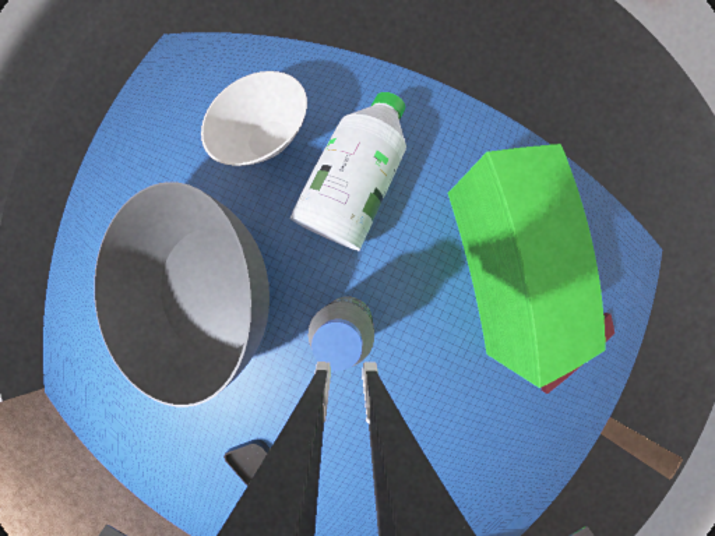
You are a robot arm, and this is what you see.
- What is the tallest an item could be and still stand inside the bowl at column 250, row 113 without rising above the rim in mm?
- 51 millimeters.
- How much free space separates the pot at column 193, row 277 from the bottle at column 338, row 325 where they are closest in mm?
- 36 millimeters.
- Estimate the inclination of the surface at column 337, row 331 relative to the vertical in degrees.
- 89°.
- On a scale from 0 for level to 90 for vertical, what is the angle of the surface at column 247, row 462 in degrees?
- 0°.
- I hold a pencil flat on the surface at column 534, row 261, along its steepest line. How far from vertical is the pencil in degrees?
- 90°.
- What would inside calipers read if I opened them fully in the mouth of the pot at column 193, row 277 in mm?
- 179 millimeters.
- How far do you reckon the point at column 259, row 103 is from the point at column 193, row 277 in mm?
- 195 millimeters.
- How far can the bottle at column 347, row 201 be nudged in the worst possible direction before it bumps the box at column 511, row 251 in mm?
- 53 millimeters.
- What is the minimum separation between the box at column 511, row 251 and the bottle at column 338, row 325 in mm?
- 102 millimeters.
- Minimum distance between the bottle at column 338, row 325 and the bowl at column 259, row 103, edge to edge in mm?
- 129 millimeters.
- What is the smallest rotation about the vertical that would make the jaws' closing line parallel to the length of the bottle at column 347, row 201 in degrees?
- 67°.
